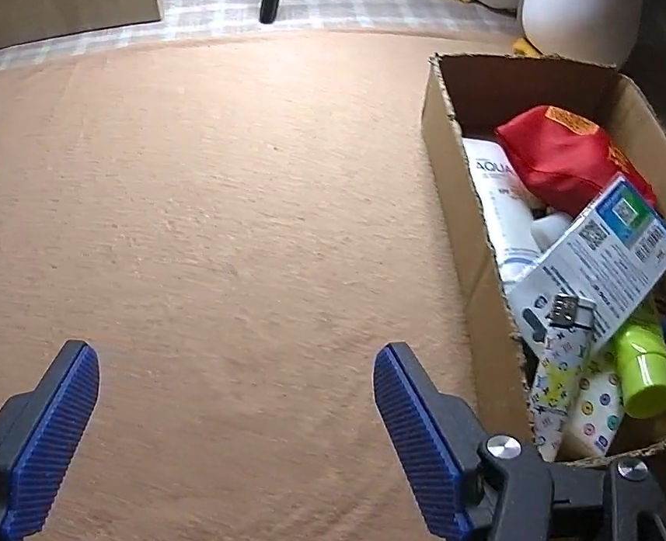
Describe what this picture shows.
An open gripper with blue ridged pads is over a tan surface, beside an open cardboard box holding a red pouch, a white tube, a green-capped item and other small things.
Assess if point (2,334) is at a larger distance from the camera than point (95,30). Answer yes or no.
No.
Does the red pouch seen at (563,155) lie beyond 50 centimeters of the camera? Answer yes or no.
No.
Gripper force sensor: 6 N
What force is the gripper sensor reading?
6 N
How far away does point (381,112) sit from the point where this was shot, in cm? Roughly is fine. Use a full sentence.
The estimated depth of point (381,112) from the camera is 35 centimeters.
camera to the tan blanket seen at (155,213) distance pls
Use cm. Roughly is fine. Use a full sentence.
From where the picture was taken, the tan blanket seen at (155,213) is about 30 centimeters away.
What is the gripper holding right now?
Nothing.
